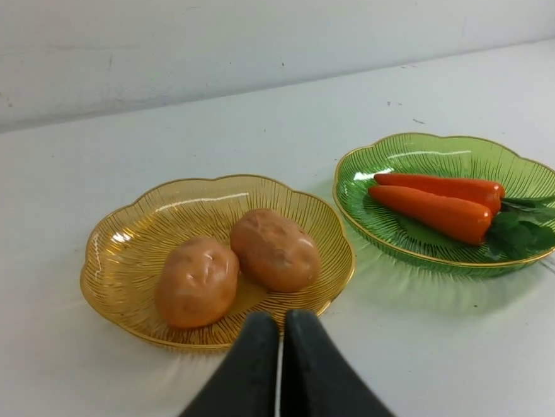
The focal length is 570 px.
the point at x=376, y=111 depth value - 0.884 meters.
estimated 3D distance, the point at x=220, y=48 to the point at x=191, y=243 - 0.453 meters.
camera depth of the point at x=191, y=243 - 0.488 meters.
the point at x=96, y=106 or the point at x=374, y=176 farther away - The point at x=96, y=106.
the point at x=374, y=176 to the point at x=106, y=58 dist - 0.412 meters.
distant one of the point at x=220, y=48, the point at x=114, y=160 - The point at x=220, y=48.
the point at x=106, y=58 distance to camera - 0.793 meters.
